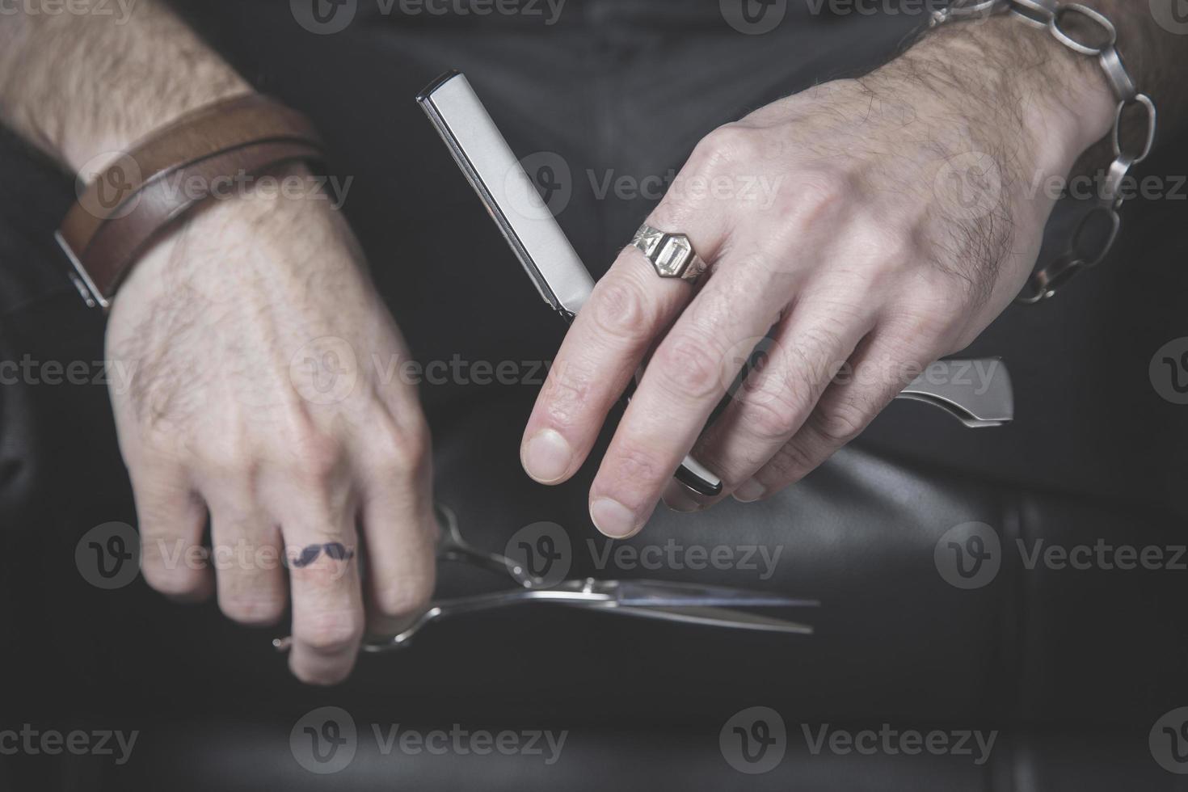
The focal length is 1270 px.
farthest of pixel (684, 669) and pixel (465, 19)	Pixel (465, 19).
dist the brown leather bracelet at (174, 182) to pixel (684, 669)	194 mm.
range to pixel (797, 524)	373 mm.
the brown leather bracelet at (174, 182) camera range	331 mm.
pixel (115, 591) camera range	360 mm.
